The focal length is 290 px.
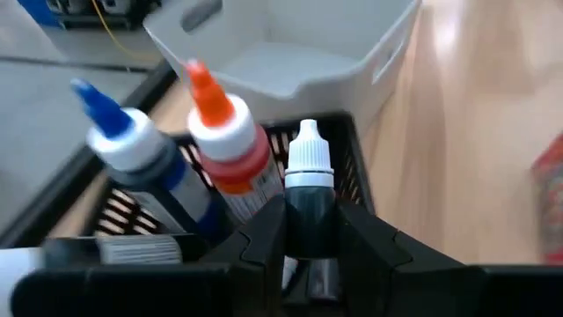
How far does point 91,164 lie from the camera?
0.24 m

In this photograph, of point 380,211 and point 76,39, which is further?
point 76,39

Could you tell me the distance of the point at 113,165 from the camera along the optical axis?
5.06 inches

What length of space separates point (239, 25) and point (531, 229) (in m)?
0.31

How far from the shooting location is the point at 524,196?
0.18 metres

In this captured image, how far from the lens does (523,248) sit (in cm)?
16.0

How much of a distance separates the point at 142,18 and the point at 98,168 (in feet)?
9.32

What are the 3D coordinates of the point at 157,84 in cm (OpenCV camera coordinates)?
(-13.5, -8.2, 30.1)

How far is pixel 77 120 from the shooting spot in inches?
70.58

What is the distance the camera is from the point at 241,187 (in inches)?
5.41

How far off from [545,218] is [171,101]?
321 millimetres

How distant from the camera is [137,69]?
206.4cm

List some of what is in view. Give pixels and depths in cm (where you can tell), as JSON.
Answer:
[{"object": "pale grey-blue plastic bin", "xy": [290, 53], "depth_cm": 31.6}, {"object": "blue-capped bottle", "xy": [142, 163], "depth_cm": 13.1}, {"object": "black slotted bin", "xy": [347, 167], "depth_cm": 16.4}, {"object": "white cap", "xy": [309, 158], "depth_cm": 9.9}, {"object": "red band", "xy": [243, 163]}]

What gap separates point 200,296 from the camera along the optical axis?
35 millimetres

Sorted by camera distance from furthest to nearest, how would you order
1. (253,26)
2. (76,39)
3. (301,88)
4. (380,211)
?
(76,39)
(253,26)
(380,211)
(301,88)

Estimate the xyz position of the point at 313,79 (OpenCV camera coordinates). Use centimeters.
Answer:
(1.7, -4.6, 16.0)

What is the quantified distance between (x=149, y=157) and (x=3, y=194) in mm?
1965

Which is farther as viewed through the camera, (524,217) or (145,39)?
(145,39)
